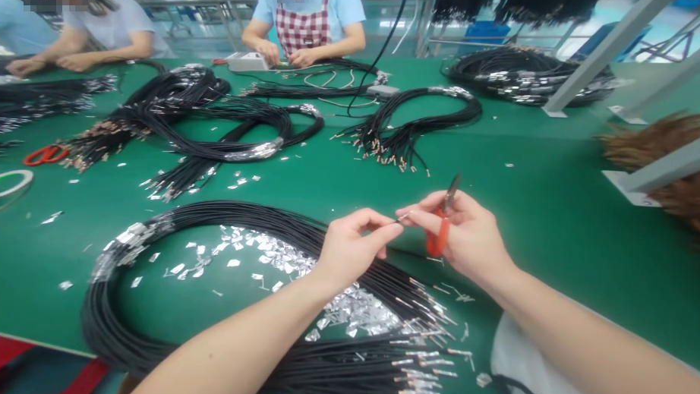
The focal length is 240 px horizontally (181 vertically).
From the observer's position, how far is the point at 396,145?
519 mm

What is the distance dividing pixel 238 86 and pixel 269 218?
72.2 centimetres

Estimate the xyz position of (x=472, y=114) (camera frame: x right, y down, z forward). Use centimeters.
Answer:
(31.6, -28.5, 60.2)

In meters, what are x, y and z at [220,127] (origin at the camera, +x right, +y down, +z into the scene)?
(-0.339, -0.239, 0.570)

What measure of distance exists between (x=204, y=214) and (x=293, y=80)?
2.173 feet

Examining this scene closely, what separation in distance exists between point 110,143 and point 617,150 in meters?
1.09

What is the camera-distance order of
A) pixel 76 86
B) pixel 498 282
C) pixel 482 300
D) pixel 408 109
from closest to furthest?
pixel 498 282 < pixel 482 300 < pixel 408 109 < pixel 76 86

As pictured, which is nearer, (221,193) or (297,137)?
(221,193)

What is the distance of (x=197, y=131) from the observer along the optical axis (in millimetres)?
565

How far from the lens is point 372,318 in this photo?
1.051 ft

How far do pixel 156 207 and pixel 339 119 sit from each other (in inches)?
18.55

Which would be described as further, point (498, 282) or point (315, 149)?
point (315, 149)

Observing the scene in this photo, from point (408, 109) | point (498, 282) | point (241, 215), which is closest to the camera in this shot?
point (498, 282)

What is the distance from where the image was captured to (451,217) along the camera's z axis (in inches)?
10.47

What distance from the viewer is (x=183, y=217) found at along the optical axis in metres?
0.38

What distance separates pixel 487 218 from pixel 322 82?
0.75 metres

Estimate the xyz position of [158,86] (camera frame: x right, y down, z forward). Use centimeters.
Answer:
(-61.3, -46.6, 65.3)

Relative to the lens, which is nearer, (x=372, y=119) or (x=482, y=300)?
(x=482, y=300)

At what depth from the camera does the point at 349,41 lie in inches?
31.26

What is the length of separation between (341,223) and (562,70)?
0.94m

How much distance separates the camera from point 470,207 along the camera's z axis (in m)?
0.25

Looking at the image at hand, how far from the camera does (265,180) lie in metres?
0.46

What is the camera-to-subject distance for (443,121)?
57.5 centimetres
